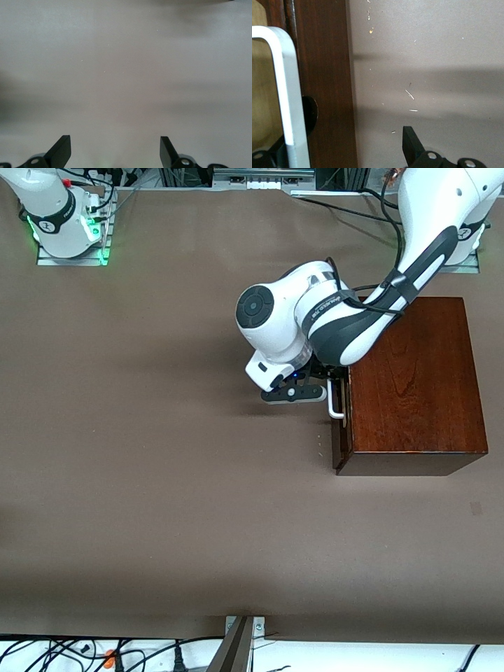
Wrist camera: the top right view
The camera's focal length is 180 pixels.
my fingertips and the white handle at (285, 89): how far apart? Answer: 82 millimetres
